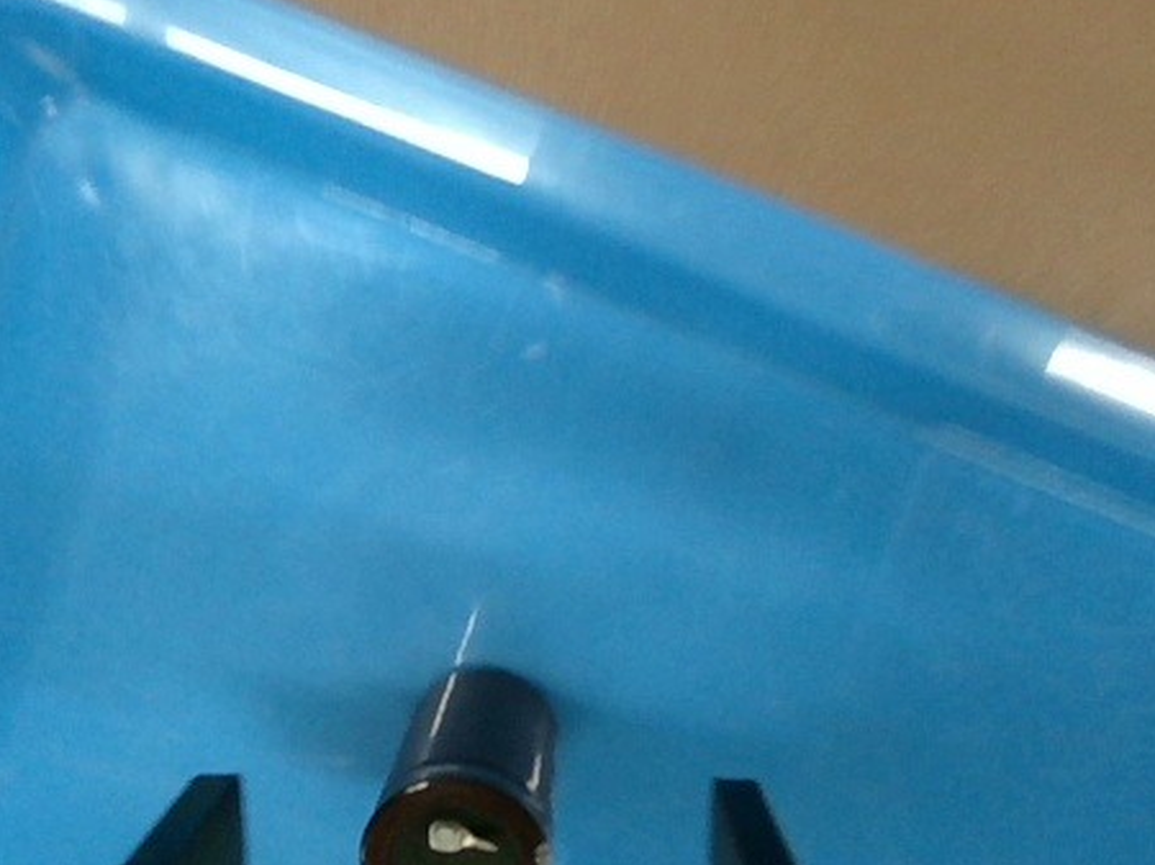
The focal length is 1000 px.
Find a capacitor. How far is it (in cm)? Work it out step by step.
Position in the image: (458, 838)
Opposite edges: (379, 805), (551, 811)
Size in the image = √((551 - 379)² + (811 - 805)²) = 172 px
Actual size ≈ 2.7 cm
Distance from the camera = focal length × actual size / size in the image = 1000 × 2.7 / 172 = 15.7 cm
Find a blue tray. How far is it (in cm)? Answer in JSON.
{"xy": [201, 360], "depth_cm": 18.8}
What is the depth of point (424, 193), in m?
0.169
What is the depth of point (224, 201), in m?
0.182
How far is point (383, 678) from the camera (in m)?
0.199
